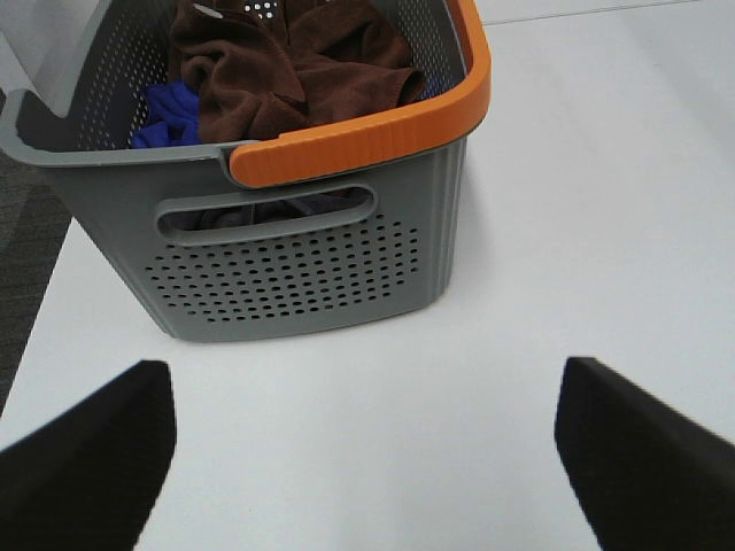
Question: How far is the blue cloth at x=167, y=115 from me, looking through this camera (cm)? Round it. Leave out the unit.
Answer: 48

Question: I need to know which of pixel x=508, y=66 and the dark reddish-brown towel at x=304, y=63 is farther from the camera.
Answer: pixel x=508, y=66

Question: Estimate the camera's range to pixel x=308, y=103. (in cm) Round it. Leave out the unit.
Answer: 46

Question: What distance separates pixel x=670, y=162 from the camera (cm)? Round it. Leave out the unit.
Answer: 52

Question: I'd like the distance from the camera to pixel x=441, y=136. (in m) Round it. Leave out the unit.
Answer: 0.29

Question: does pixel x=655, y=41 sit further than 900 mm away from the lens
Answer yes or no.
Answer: no

